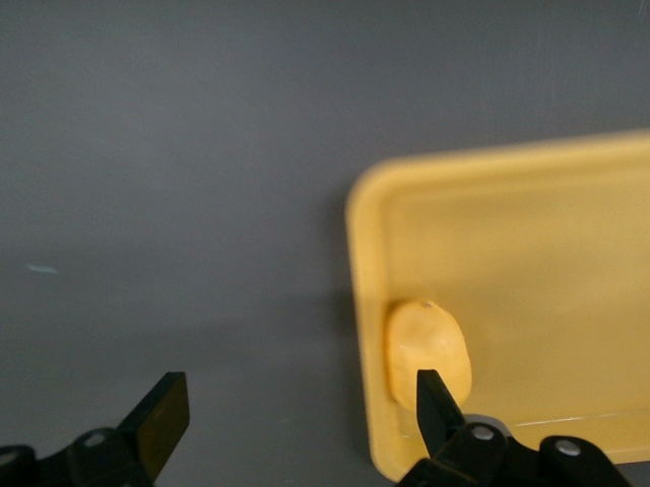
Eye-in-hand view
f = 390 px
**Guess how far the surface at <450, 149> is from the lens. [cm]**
Looks like 28.7 cm.

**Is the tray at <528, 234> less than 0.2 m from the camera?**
No

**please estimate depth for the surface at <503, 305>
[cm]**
It's about 31.7 cm away.

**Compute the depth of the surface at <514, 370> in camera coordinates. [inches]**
Close to 13.0 in.

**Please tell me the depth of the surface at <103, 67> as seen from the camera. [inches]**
It's roughly 10.6 in from the lens.

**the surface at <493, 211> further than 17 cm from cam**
Yes

